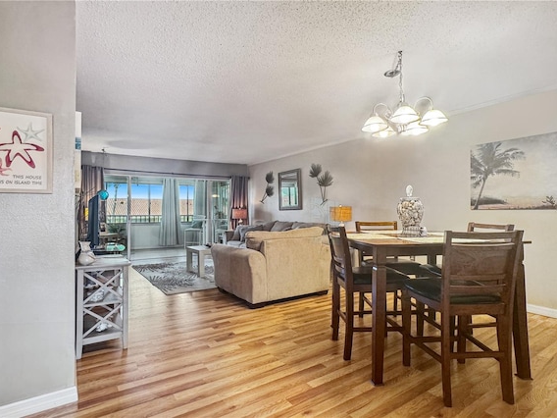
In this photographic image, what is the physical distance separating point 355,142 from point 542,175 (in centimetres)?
266

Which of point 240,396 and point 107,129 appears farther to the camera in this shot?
point 107,129

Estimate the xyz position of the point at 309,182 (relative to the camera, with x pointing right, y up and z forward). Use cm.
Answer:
(63, 55, 633)

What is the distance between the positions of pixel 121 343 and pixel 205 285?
1999 mm

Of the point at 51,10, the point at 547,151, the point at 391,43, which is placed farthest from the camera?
the point at 547,151

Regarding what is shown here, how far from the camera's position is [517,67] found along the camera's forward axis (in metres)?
2.75

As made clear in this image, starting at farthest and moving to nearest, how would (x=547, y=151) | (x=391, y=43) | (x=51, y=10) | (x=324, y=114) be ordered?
(x=324, y=114) > (x=547, y=151) > (x=391, y=43) > (x=51, y=10)

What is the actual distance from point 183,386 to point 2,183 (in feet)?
4.93

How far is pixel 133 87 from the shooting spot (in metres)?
3.13

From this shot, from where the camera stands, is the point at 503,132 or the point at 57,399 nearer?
the point at 57,399

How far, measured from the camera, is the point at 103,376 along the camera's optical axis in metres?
2.00

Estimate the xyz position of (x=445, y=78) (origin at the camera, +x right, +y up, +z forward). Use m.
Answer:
(1.61, 1.25, 2.98)

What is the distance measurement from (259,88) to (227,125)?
1.43 meters

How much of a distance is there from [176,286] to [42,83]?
10.8 ft

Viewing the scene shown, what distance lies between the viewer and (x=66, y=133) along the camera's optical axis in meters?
1.71

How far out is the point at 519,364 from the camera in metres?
2.00

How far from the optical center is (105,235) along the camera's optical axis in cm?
662

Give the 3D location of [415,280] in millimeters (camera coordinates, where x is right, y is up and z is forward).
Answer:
(929, -483, 2104)

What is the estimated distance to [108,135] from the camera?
16.8 feet

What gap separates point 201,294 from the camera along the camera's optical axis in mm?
3990

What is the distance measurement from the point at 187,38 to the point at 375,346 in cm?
246

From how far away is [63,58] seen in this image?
168cm
